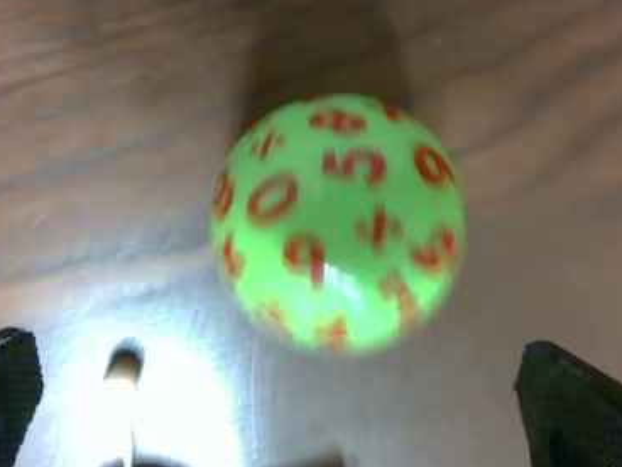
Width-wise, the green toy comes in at 6 cm.
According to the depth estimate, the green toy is 12 cm from the camera.
